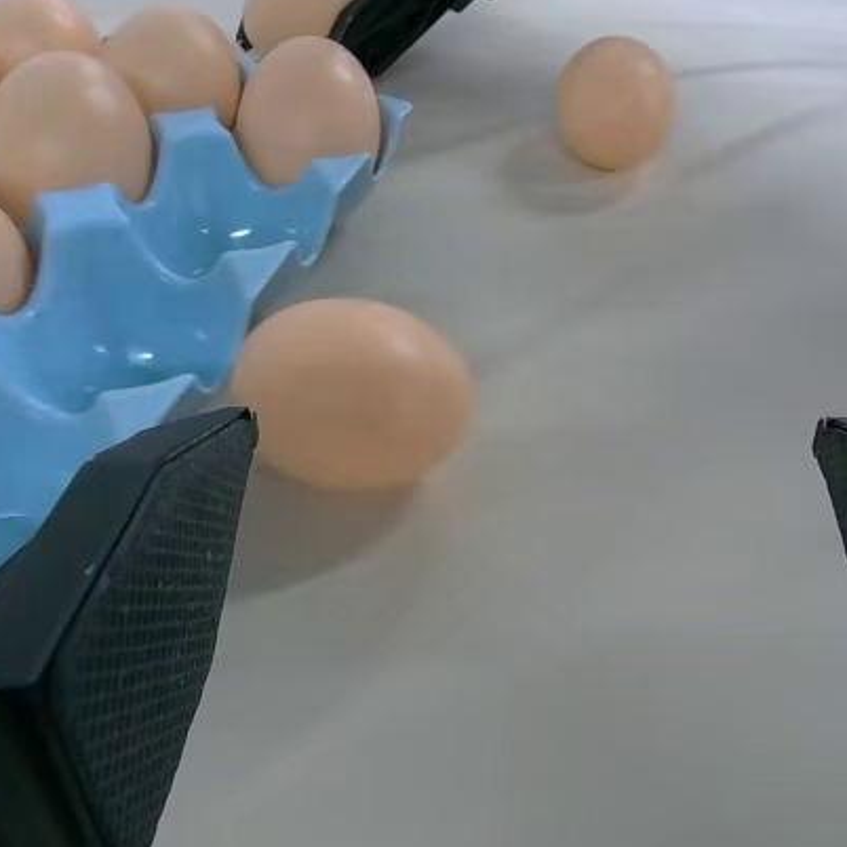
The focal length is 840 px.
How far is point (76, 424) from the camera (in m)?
0.159
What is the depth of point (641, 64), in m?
0.265
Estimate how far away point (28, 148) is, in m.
0.195
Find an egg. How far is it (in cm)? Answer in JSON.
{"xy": [357, 390], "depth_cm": 16.2}
